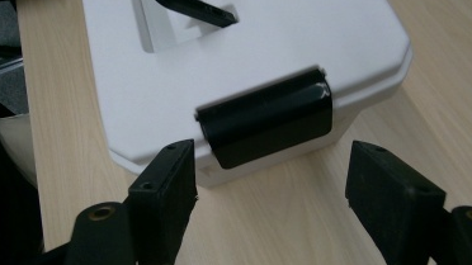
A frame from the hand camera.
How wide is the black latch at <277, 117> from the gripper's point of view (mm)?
35 mm

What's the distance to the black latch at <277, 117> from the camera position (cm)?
13.9 cm

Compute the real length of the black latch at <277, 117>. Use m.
0.065 m

